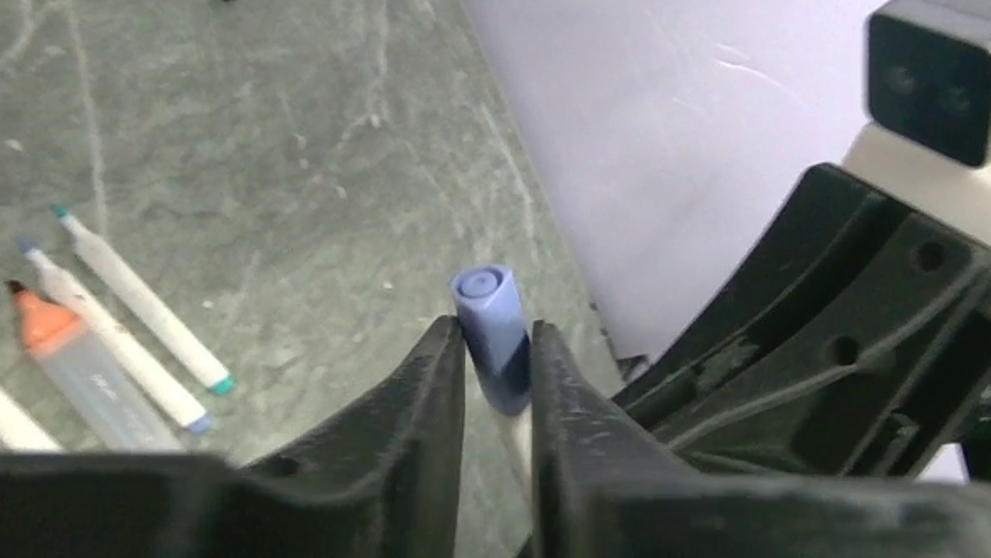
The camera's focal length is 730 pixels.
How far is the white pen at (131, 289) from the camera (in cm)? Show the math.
Real size: about 11.1 cm
Opposite edges: (52, 207), (227, 389)
Size in pixels = sqrt((227 - 52)^2 + (389 - 207)^2) = 252 px
Distance = focal length * real size / size in pixels = 730 * 11.1 / 252 = 32.2 cm
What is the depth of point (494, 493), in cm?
50.6
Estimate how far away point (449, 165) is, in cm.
57.9
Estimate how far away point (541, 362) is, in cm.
11.6
